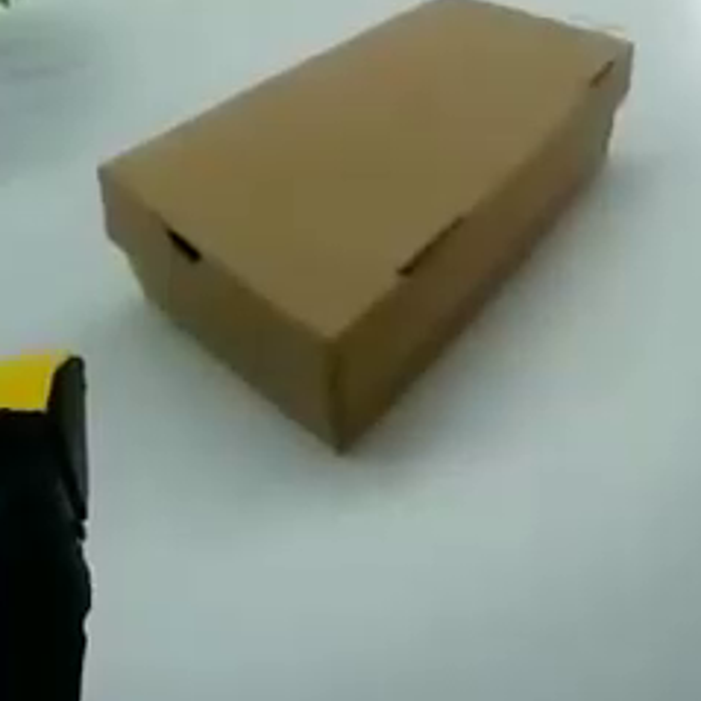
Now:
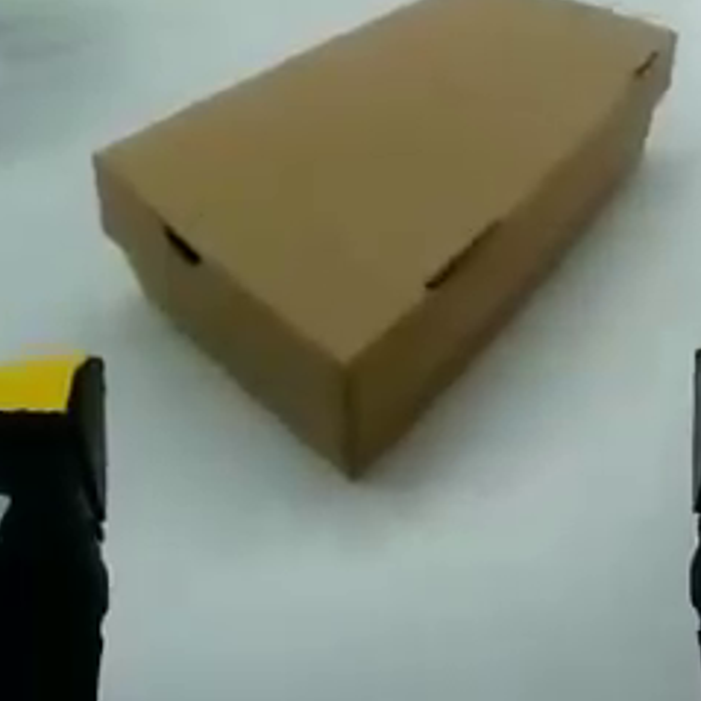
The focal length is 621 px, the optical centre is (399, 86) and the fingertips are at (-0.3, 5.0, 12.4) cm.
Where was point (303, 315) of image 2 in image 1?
[293, 300]
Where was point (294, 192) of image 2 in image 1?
[282, 195]
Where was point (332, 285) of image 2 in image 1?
[317, 273]
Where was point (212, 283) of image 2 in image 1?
[211, 278]
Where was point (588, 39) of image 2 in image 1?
[549, 52]
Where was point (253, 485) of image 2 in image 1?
[251, 470]
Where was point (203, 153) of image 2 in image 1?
[198, 166]
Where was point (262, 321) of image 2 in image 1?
[257, 309]
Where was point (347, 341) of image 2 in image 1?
[333, 319]
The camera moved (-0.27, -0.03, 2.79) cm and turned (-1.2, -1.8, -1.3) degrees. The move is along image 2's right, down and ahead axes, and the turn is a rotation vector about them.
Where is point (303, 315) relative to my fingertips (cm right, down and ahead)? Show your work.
Match in image 1: (293, 300)
Lens distortion: noticeable, but triangulation still works here
Corrected for the turn = (293, 300) rotated by (1.2, 1.8, 1.3) degrees = (309, 282)
Shift in y = 282 − 315 = -33 px
Pixels from centre = 282 − 86 = 196 px
Depth = (focal length × move down − pixels from centre × move ahead) / shift = (621 × (-0.03) − 196 × 2.79) / (-33) = (-18.63 − 546.84) / (-33) = -565.47 / (-33) = 17.1 cm
Right of the camera ≈ -2.8 cm
Down from the camera ≈ 6.7 cm
From the fingertips = (right, down, depth) − fingertips = (-2.8, 6.7, 17.1) − (-0.3, 5.0, 12.4) = (-2.5, 1.7, 4.7) cm
Between the fingers? no
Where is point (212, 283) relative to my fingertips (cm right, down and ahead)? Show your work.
Match in image 1: (211, 278)
Lens distortion: noticeable, but triangulation still works here
Corrected for the turn = (211, 278) rotated by (1.2, 1.8, 1.3) degrees = (229, 258)
Shift in y = 258 − 283 = -25 px
Pixels from centre = 258 − 86 = 172 px
Depth = (focal length × move down − pixels from centre × move ahead) / shift = (621 × (-0.03) − 172 × 2.79) / (-25) = (-18.63 − 479.88) / (-25) = -498.51 / (-25) = 19.9 cm
Right of the camera ≈ -6.5 cm
Down from the camera ≈ 6.8 cm
From the fingertips = (right, down, depth) − fingertips = (-6.5, 6.8, 19.9) − (-0.3, 5.0, 12.4) = (-6.2, 1.8, 7.5) cm
Between the fingers? no
